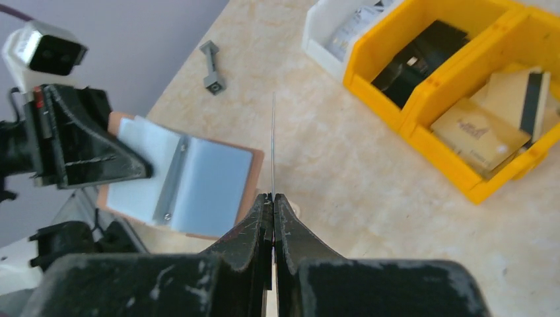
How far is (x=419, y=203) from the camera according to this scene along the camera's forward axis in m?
0.351

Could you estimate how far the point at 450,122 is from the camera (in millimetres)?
350

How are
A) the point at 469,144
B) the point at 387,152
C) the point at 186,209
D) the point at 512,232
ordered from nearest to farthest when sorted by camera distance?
1. the point at 186,209
2. the point at 512,232
3. the point at 469,144
4. the point at 387,152

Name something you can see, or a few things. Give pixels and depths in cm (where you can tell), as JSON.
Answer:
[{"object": "yellow bins", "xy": [475, 187], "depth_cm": 29.3}, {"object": "black credit card", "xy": [273, 145]}]

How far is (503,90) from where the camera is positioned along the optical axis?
33.3 cm

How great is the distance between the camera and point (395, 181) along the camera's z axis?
1.222 feet

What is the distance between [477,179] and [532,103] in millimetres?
116

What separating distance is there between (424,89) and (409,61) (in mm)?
115

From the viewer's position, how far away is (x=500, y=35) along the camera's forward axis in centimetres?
30.2

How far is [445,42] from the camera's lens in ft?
1.300

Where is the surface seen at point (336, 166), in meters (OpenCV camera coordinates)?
(0.082, 0.009, 0.419)

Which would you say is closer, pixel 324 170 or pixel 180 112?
pixel 324 170

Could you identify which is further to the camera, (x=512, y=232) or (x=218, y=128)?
(x=218, y=128)

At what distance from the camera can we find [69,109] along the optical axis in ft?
0.861

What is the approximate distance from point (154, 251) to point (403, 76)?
51.3 centimetres

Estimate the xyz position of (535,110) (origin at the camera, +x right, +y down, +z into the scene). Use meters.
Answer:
(0.280, -0.055, 0.309)

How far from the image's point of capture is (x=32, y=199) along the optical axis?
66.0 cm

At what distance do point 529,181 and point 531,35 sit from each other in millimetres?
159
